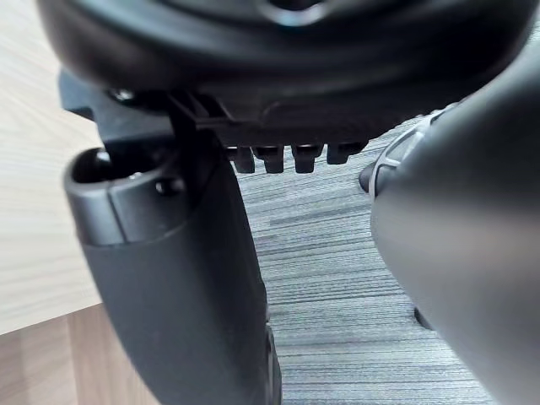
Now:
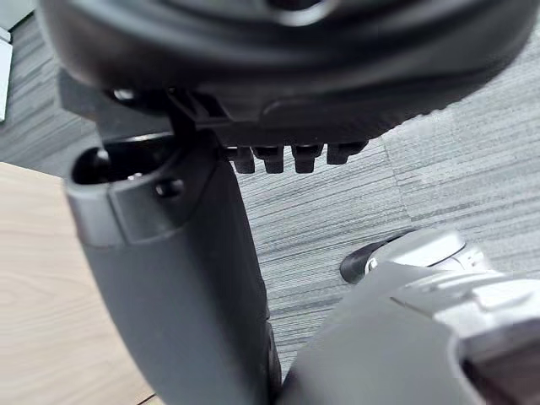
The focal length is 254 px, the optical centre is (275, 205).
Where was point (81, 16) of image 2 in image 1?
on the gripper
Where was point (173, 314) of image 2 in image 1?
moved
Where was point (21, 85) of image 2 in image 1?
out of view
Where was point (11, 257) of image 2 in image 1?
[14, 88]
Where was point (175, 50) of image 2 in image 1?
on the gripper
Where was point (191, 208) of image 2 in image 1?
on the gripper
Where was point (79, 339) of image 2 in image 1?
hidden
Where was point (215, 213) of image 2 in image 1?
on the gripper
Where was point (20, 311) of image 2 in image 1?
[25, 152]
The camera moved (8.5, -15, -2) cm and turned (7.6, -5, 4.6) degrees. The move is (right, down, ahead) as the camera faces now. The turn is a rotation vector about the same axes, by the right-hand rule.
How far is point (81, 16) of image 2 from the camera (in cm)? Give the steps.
Same point in image 1: it moves with the camera, so can't triangulate
Estimated depth ≈ 3.9 cm
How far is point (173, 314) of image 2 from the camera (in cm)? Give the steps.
Same point in image 1: it moved, so can't triangulate
Estimated depth ≈ 5.7 cm
